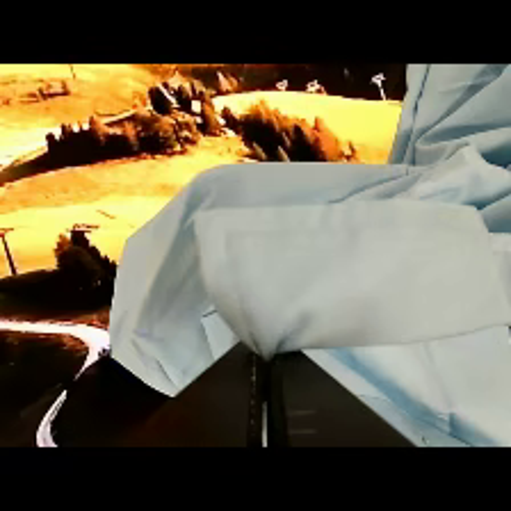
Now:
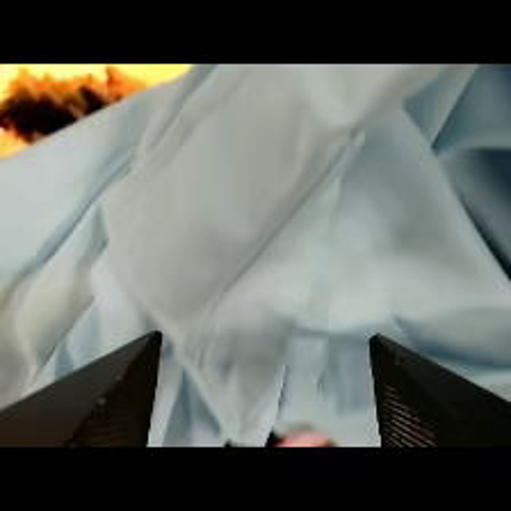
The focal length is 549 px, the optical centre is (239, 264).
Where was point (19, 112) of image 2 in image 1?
[255, 126]
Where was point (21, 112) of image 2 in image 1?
[257, 126]
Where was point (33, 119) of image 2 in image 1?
[262, 133]
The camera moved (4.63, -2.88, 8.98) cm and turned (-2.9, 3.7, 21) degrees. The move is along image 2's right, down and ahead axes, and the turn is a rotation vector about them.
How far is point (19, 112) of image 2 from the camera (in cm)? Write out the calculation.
Same point in image 1: (255, 126)
Lens distortion: small
With the camera's turn undone = (255, 126) rotated by (2.9, -3.7, -21) degrees = (164, 106)
Shift in x = 164 - 19 = 145 px
Pixels from centre = 164 - 239 = -75 px
Depth = (focal length * move right - pixels from centre * move ahead) / shift = (549 * 4.63 - (-75) * 8.98) / 145 = (2541.87 - (-673.5)) / 145 = 3215.37 / 145 = 22.2 cm
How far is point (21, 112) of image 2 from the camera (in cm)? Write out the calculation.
Same point in image 1: (257, 126)
Lens distortion: small
With the camera's turn undone = (257, 126) rotated by (2.9, -3.7, -21) degrees = (166, 105)
Shift in x = 166 - 21 = 145 px
Pixels from centre = 166 - 239 = -73 px
Depth = (focal length * move right - pixels from centre * move ahead) / shift = (549 * 4.63 - (-73) * 8.98) / 145 = (2541.87 - (-655.54)) / 145 = 3197.41 / 145 = 22.1 cm
